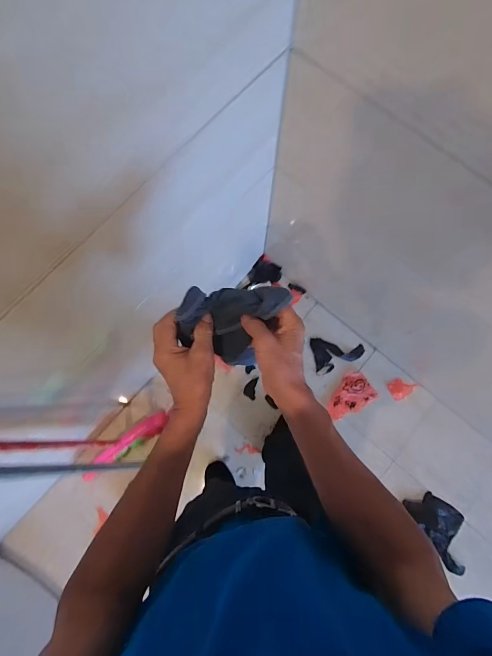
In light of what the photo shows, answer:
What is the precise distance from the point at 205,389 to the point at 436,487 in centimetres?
120.8

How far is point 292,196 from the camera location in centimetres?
115.3

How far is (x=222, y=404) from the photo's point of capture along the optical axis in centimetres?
127.9

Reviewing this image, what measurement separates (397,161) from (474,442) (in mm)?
1049

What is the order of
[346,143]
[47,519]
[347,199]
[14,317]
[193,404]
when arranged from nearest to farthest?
[193,404]
[14,317]
[346,143]
[347,199]
[47,519]

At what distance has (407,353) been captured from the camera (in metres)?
1.302

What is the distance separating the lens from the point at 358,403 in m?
1.287

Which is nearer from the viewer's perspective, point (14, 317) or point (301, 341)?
point (301, 341)

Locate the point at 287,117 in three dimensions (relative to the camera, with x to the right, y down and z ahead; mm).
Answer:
(121, -611, 978)

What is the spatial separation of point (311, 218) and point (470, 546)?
124.1 centimetres

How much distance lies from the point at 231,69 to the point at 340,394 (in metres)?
1.096

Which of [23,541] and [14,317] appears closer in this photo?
[14,317]

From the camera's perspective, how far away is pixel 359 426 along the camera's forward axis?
4.148ft

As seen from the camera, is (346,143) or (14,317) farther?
(346,143)

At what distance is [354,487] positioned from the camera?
0.351 metres

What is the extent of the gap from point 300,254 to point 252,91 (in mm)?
763

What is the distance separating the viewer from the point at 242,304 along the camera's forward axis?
41.9cm

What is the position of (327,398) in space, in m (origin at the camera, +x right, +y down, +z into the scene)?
(0.322, 0.280, 1.326)

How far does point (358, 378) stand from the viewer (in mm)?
1310

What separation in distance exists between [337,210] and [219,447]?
930mm

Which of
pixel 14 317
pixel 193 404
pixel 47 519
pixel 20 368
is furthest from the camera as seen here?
pixel 47 519

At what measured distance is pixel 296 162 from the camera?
1063mm

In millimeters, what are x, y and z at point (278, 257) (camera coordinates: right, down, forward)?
(132, -291, 1381)
